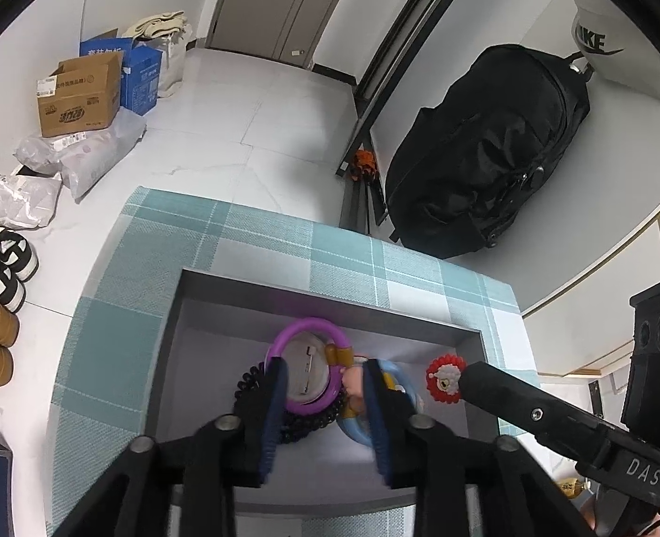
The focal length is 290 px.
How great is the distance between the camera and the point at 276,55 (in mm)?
1776

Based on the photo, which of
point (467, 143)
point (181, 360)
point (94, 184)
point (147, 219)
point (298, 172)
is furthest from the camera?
point (298, 172)

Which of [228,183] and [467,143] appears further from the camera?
[228,183]

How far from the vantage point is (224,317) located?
148 millimetres

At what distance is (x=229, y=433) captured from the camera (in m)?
0.068

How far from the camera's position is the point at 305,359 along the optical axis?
15.7cm

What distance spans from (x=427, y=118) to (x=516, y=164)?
0.239 metres

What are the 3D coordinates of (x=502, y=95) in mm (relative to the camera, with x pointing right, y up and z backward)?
(253, 262, -317)

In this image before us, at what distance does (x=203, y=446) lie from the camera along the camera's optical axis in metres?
0.062

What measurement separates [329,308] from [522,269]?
1.375 ft

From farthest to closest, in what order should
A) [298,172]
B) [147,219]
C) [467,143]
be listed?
1. [298,172]
2. [467,143]
3. [147,219]

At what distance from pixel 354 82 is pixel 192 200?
2.291 m

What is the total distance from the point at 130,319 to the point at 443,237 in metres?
0.454

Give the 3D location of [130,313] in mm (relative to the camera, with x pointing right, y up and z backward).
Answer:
(-122, -25, -146)

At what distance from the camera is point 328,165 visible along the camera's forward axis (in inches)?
43.83

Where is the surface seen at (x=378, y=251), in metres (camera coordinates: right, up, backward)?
(0.046, 0.017, -0.270)

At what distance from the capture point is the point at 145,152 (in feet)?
2.604

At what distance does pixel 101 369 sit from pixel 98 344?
16mm

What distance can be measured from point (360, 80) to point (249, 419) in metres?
2.355

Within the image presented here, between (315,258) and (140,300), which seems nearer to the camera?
(140,300)

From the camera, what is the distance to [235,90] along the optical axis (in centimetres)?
126.4

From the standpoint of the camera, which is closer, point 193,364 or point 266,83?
point 193,364

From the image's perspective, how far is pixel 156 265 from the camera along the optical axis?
0.172 m
